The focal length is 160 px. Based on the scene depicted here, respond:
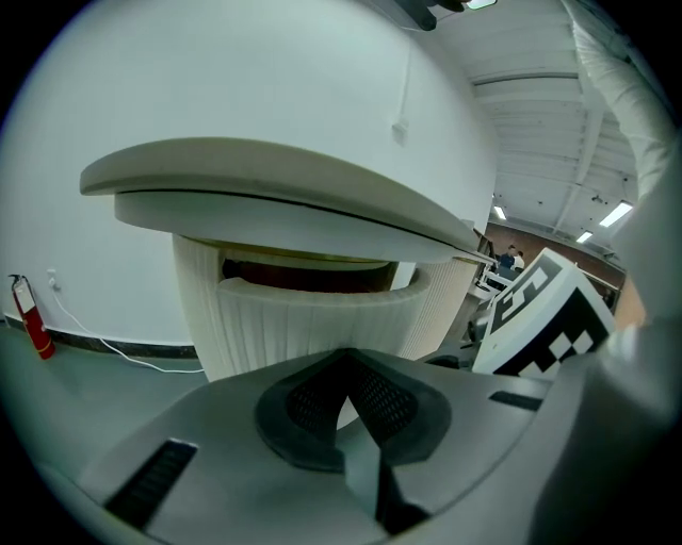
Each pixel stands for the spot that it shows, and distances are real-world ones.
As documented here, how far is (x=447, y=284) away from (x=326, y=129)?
82.3 centimetres

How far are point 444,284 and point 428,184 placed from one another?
2.303ft

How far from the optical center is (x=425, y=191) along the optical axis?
912 millimetres

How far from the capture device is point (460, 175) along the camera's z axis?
1056mm

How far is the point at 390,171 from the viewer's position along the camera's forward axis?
2.431 ft

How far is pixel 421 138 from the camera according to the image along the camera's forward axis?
750 mm

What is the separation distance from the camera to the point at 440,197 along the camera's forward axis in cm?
100.8

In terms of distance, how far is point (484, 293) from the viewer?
1310 millimetres

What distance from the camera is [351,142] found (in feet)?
1.949

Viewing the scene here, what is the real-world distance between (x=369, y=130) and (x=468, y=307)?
1543mm

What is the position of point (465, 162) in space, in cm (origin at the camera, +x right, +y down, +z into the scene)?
(105.3, -94.9, 103.2)

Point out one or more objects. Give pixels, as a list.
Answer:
- counter (266, 181)

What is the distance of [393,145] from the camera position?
690mm

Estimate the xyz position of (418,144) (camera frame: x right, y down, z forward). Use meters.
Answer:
(0.444, -0.758, 0.755)
